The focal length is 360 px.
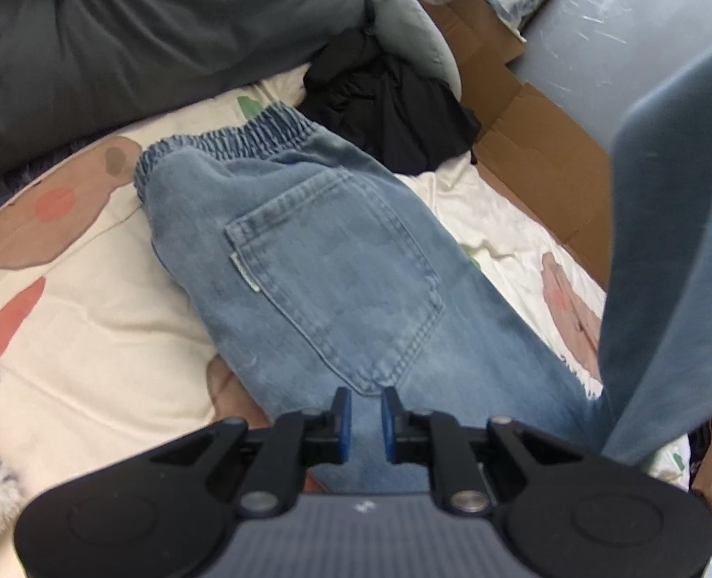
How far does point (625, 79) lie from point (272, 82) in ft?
2.221

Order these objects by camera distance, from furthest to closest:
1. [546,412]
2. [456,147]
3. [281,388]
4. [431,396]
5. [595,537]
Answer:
[456,147], [546,412], [431,396], [281,388], [595,537]

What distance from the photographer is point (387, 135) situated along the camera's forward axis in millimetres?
415

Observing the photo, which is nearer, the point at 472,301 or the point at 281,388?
the point at 281,388

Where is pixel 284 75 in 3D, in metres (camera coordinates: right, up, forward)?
(-0.096, 0.283, 0.412)

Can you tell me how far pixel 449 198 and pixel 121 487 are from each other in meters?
0.478

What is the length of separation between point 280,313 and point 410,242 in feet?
0.479

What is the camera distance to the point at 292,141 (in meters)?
0.281

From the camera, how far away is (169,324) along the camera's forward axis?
214 mm

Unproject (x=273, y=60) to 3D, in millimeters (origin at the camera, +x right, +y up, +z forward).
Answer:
(-106, 292, 387)

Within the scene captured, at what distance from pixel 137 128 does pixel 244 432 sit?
1.122ft

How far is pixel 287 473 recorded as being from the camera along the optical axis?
68 mm

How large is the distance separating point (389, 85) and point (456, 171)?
15.8cm

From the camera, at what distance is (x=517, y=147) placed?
2.197 ft

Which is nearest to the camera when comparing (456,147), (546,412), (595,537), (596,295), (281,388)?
(595,537)

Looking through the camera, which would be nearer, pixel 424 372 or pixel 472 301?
pixel 424 372

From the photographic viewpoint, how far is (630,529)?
0.038 meters

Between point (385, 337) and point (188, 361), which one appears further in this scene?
point (385, 337)

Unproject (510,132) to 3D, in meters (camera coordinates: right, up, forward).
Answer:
(0.320, 0.334, 0.662)

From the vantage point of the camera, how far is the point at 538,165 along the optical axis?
66.2 centimetres

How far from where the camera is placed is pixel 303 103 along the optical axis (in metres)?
0.409

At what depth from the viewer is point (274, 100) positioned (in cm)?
40.1

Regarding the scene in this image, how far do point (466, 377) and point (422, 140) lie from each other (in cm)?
30.6
